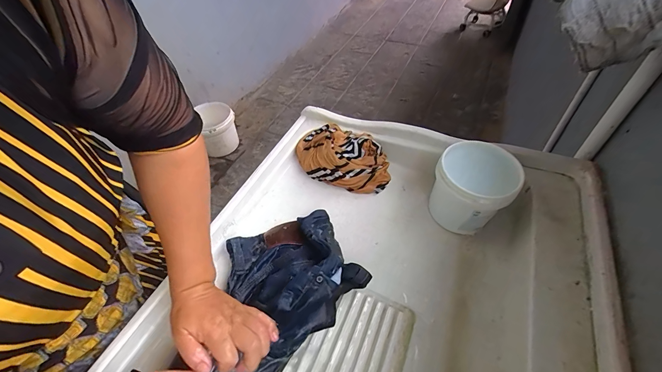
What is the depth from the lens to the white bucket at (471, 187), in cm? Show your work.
Opposite edges: (432, 187), (522, 187)
Actual size parallel to the image plane ≈ 15.8 cm
Apparent size = 522 - 432 = 90 px
Focal length ≈ 300 px
Depth = focal length * actual size / apparent size = 300 * 15.8 / 90 = 52.7 cm
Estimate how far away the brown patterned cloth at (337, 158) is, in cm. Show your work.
Opposite edges: (296, 144), (390, 176)
Actual size parallel to the image plane ≈ 20.1 cm
Apparent size = sqrt((390 - 296)^2 + (176 - 144)^2) = 99 px
Depth = focal length * actual size / apparent size = 300 * 20.1 / 99 = 60.9 cm
